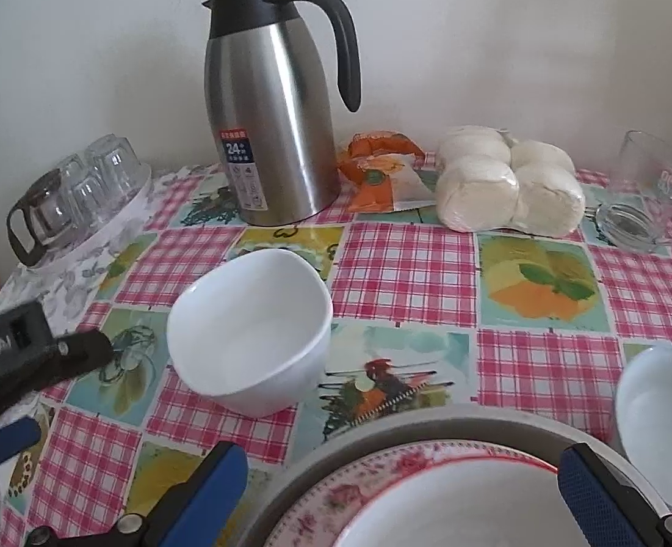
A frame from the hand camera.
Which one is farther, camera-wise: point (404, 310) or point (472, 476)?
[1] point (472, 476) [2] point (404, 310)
[2]
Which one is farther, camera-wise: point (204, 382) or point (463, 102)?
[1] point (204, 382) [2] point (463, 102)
[2]
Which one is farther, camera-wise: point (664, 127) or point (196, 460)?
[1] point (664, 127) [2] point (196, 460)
[1]
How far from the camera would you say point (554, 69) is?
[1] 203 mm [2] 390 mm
[2]
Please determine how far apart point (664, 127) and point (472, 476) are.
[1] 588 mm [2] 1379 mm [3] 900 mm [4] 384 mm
[1]
